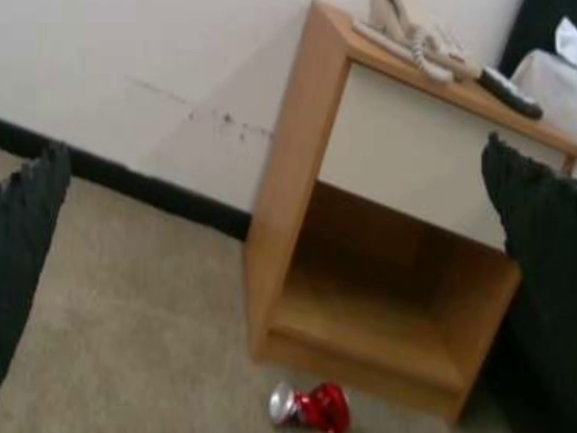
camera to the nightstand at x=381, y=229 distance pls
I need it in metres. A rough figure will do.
1.17
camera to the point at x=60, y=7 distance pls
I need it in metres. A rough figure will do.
0.94
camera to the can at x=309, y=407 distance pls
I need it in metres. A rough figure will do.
0.81
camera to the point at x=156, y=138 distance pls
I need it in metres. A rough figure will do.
1.06
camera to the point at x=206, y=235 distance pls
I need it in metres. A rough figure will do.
1.11
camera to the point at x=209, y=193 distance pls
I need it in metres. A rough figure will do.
1.12
